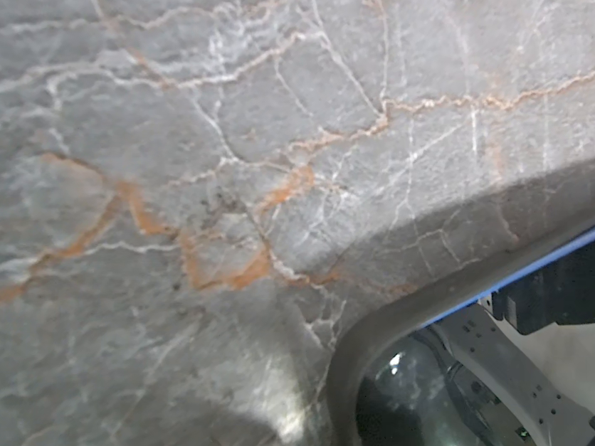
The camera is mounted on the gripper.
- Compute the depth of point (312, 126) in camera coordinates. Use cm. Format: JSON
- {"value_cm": 9.5}
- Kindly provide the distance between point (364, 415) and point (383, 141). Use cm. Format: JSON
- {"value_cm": 5.2}
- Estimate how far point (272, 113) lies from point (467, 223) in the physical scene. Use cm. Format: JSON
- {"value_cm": 5.4}
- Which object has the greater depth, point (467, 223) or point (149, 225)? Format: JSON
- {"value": "point (467, 223)"}
